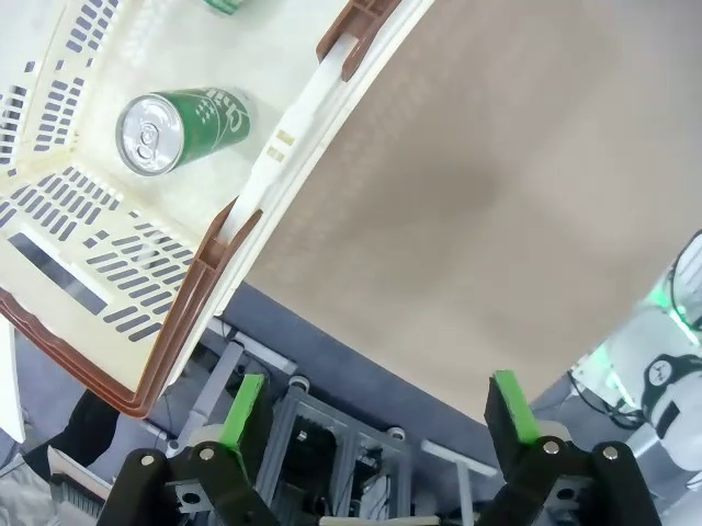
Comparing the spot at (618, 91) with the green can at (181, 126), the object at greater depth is the spot at (618, 91).
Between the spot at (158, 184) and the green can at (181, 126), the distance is 18.1 centimeters.
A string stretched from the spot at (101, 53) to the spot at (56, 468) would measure 99.2 centimeters.
